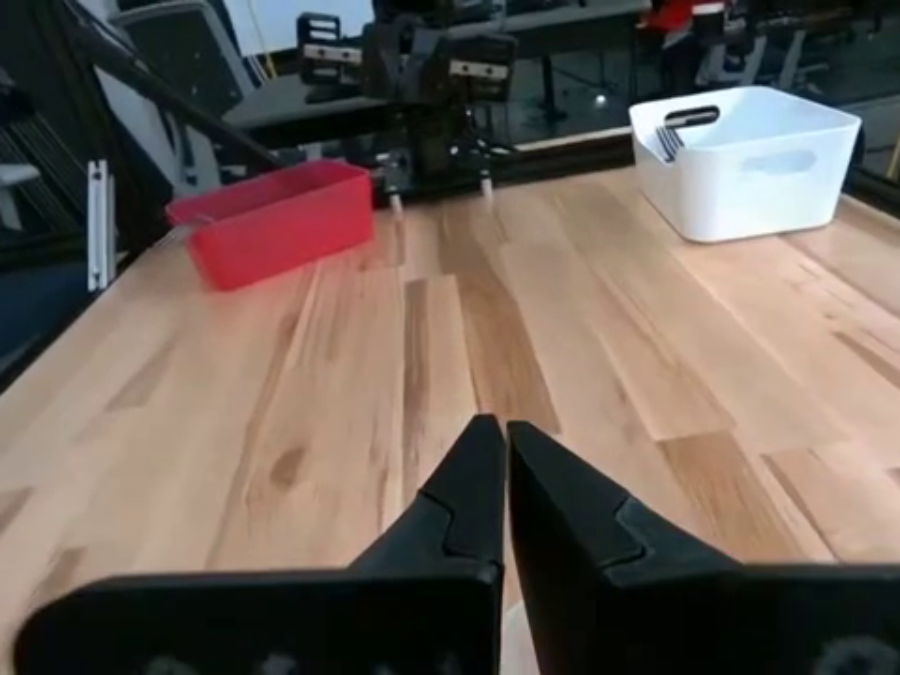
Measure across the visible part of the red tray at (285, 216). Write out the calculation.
Physical span ≈ 17.9 cm
Opposite edges: (190, 248), (370, 196)
Apparent span = √((370 - 190)² + (248 - 196)²) = 187 px
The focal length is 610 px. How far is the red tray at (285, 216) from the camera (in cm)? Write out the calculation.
Depth = focal length · physical span / apparent span = 610 · 17.9 / 187 = 58.4 cm
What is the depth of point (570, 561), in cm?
6.7
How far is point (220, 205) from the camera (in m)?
0.636
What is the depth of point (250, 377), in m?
0.432
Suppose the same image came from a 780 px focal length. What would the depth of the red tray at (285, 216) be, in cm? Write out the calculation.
Depth = focal length · physical span / apparent span = 780 · 17.9 / 187 = 74.7 cm
